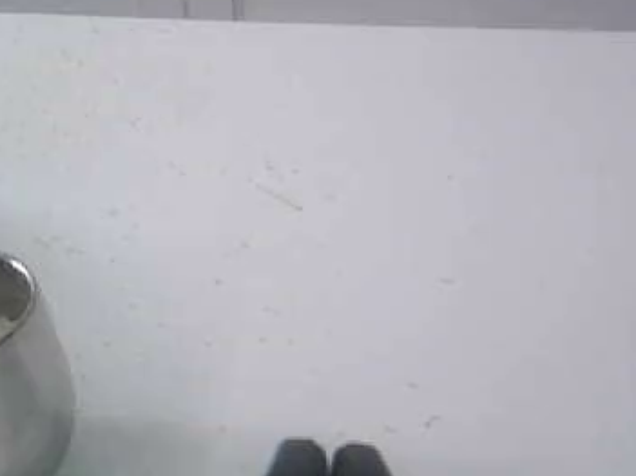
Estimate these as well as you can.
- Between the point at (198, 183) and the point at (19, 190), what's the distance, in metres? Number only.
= 0.10
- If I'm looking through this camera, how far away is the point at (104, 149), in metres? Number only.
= 0.56
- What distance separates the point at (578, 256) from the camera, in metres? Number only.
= 0.46
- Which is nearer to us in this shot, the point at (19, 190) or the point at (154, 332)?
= point at (154, 332)
